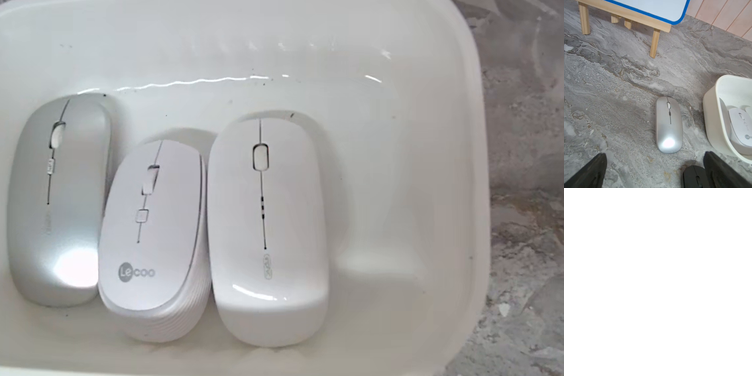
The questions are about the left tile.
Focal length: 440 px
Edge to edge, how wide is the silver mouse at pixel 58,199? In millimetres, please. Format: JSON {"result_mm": 56}
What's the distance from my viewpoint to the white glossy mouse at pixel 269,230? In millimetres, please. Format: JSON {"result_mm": 215}
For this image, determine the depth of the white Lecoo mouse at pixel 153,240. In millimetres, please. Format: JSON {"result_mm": 221}
